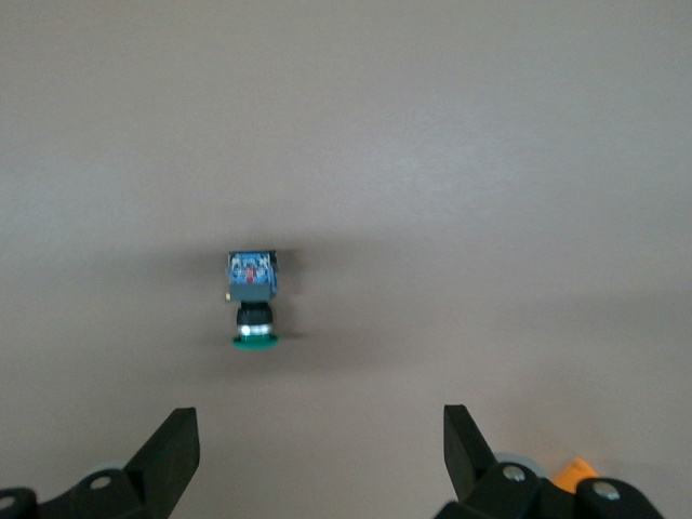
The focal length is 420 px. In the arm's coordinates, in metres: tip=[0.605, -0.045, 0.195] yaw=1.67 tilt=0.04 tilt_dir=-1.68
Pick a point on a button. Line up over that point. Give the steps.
Button: at (253, 298)
Going straight down, the gripper lands at: (343, 307)
Offset right in the image ≈ -0.069 m
Offset up in the image ≈ 0.013 m
Image right, in the arm's axes = (cos(yaw), sin(yaw)) = (cos(1.67), sin(1.67)) = (-0.099, 0.995)
Image up, in the arm's axes = (-sin(yaw), cos(yaw)) = (-0.995, -0.099)
Move = offset right × image right + offset up × image up = -0.069 × (-0.099, 0.995) + 0.013 × (-0.995, -0.099) = (-0.006, -0.070) m
Target = tip + move = (0.605, -0.045) + (-0.006, -0.070) = (0.599, -0.115) m
Distance to move = √((-0.006)² + (-0.070)²) = 0.070 m
Lined up already (within 0.02 m)? 0.070 ≥ 0.02, so no
